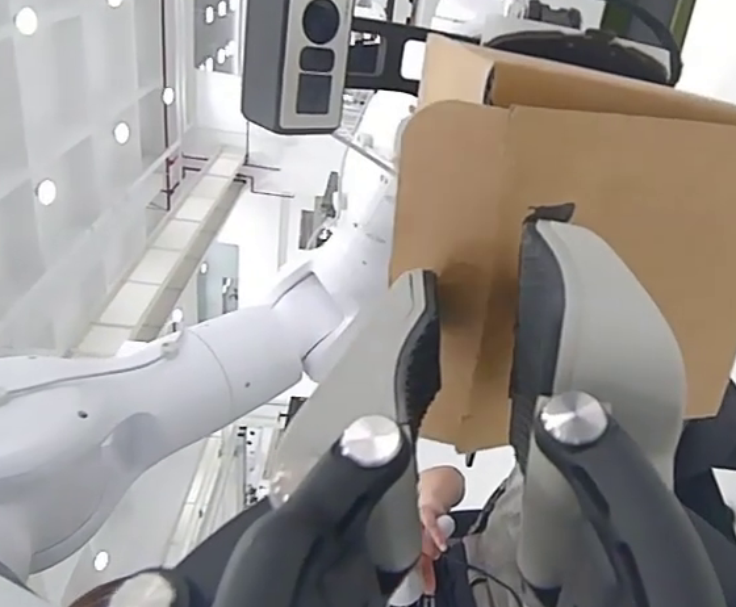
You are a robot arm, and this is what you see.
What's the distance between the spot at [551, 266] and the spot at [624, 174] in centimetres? 4.1 cm
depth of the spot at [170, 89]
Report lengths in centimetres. 607.5 cm
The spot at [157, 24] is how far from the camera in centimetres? 591.2 cm
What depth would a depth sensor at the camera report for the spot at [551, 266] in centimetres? 10.4 cm
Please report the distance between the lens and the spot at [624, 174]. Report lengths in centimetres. 12.9 cm
